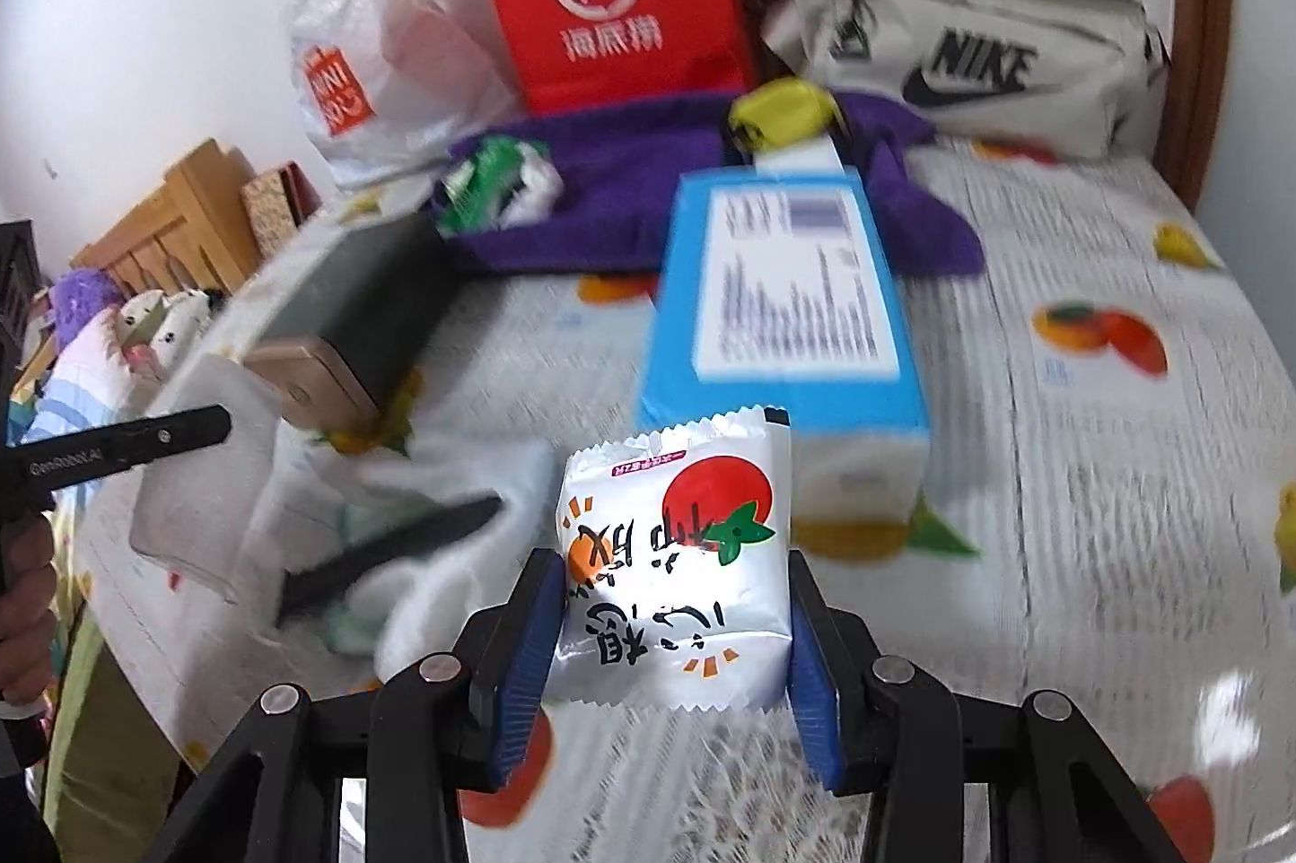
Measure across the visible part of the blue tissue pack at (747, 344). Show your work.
Actual size: about 8.5 cm
Edge pixels: (651, 343), (910, 348)
Size in pixels = sqrt((910 - 651)^2 + (348 - 343)^2) = 259 px
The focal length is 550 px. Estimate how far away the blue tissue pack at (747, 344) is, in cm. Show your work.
Depth = focal length * actual size / size in pixels = 550 * 8.5 / 259 = 18.1 cm
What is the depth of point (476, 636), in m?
0.083
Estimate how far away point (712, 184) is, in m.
0.243
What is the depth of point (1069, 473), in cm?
18.1
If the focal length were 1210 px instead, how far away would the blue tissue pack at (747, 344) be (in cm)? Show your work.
Depth = focal length * actual size / size in pixels = 1210 * 8.5 / 259 = 39.7 cm
